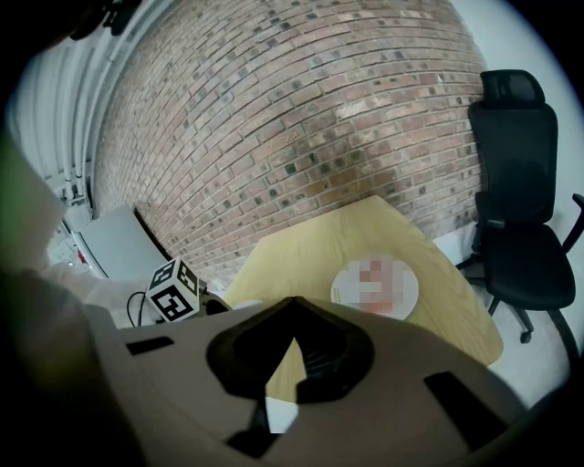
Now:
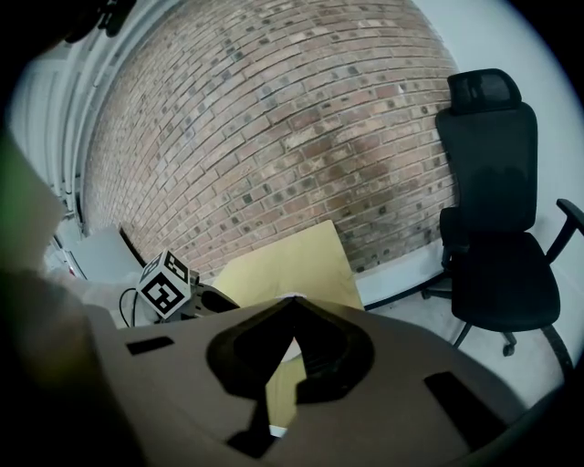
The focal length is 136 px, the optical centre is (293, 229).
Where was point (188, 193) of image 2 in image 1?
[220, 163]
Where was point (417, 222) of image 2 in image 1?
[450, 205]
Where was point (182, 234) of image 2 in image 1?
[208, 210]
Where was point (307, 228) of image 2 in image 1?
[351, 203]
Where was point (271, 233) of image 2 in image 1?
[312, 208]
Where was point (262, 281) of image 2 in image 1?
[318, 252]
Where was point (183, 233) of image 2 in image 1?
[210, 208]
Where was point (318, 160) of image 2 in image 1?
[369, 134]
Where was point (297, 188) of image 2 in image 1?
[345, 159]
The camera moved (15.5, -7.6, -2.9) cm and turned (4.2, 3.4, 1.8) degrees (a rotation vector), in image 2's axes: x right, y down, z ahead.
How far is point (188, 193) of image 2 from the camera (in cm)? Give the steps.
Same point in image 1: (220, 163)
Lens distortion: too large to triangulate
Depth ~ 60.0 cm
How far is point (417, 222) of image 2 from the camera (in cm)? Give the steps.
Same point in image 1: (450, 205)
Lens distortion: too large to triangulate
Depth ~ 55.9 cm
